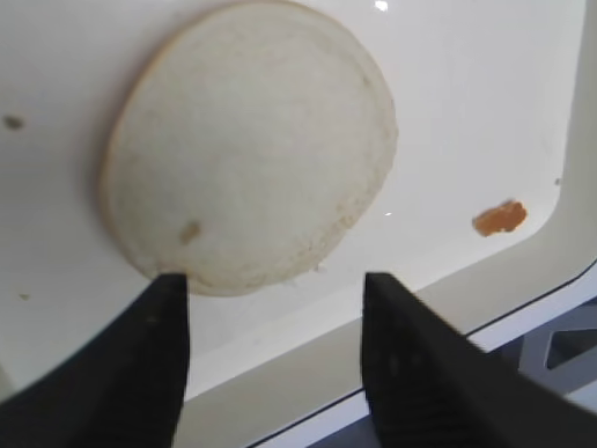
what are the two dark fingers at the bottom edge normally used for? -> gripping and picking things up
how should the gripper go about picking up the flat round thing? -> pinch it gently by the edge, since it's lying flat and might be soft.
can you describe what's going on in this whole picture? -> a pale, roundish flat disc is lying in a white tray or shallow container with a raised rim. there's an orange-brown bit off to the right and a few darker specks around. two dark, blurry gripper fingers poke in from the bottom.
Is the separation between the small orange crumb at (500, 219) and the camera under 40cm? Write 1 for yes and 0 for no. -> 1
